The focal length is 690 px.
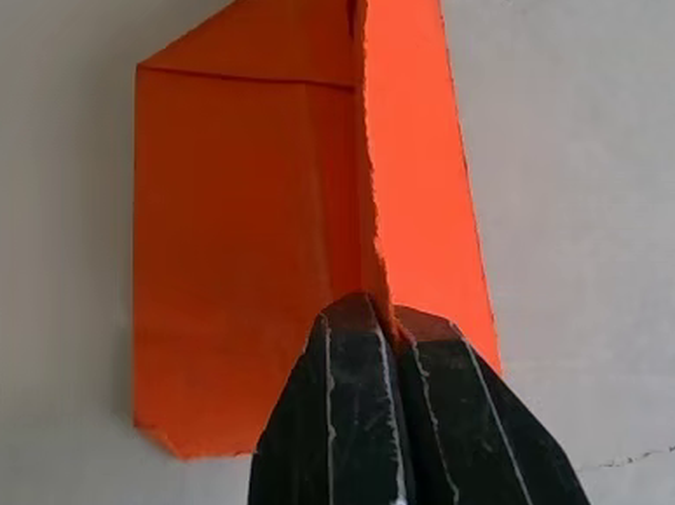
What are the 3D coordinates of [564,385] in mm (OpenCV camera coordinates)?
(46, 27, 140)

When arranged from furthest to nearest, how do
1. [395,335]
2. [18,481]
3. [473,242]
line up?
[473,242], [18,481], [395,335]

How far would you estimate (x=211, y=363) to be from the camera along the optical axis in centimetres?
11.9

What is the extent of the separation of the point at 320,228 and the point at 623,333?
0.238 ft

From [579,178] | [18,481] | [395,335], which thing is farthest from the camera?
[579,178]

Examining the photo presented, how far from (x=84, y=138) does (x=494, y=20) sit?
0.363 ft

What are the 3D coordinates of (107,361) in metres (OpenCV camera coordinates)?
(-0.041, 0.019, 0.120)

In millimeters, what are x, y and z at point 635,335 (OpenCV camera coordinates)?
(66, 18, 151)

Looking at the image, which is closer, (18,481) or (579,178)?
(18,481)

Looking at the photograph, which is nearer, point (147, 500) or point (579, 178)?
point (147, 500)

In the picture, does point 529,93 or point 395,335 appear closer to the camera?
point 395,335

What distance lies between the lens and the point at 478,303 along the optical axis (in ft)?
0.435

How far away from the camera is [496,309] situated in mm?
143

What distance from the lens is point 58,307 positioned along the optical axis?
0.396 feet

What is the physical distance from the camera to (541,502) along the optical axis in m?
0.061

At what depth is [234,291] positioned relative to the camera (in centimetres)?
12.6

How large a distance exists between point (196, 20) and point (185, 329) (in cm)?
7.6

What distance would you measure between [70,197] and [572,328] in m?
0.107

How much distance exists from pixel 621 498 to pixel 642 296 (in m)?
0.047

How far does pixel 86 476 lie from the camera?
0.111m

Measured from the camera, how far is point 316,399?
68 millimetres

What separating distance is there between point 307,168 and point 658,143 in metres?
0.102

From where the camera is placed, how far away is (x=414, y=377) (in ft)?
0.238
